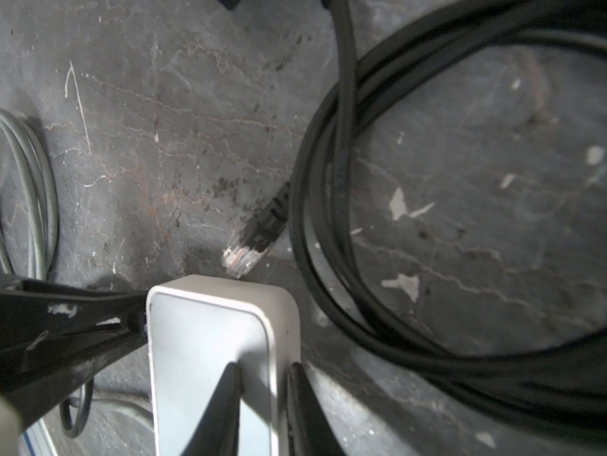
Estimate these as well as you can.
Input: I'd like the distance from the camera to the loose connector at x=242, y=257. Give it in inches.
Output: Close to 4.0 in.
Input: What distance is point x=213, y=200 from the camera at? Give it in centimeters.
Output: I'd say 11.9 cm.
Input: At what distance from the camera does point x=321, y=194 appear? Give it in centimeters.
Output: 8.1 cm or so.
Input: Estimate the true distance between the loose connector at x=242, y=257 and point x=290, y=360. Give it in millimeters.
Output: Somewhere around 41 mm.
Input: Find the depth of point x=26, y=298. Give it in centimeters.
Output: Point x=26, y=298 sits about 8.2 cm away.
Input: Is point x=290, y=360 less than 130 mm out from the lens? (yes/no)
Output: Yes
